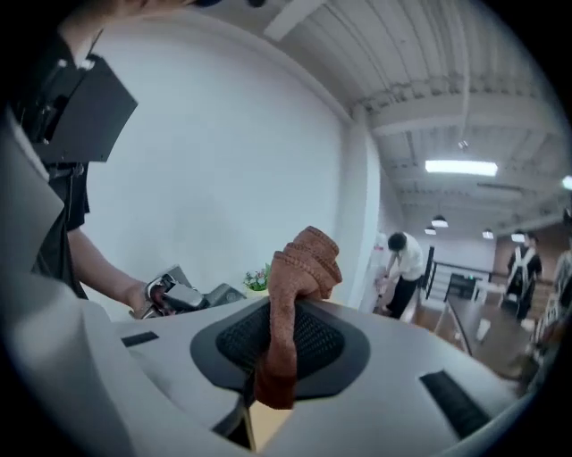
What's the 3D distance the spot at (400, 159) to the cloth at pixel (299, 263)? In centimeters, please.
Answer: Close to 365.5 centimeters.
Find the distance between the cloth at pixel (299, 263) and the camera. In centimeters, please.
Answer: It's roughly 9.5 centimeters from the lens.
What is the distance between the camera and the spot at (262, 149)? In centimeters, please.
Answer: 78.7 centimeters or so.
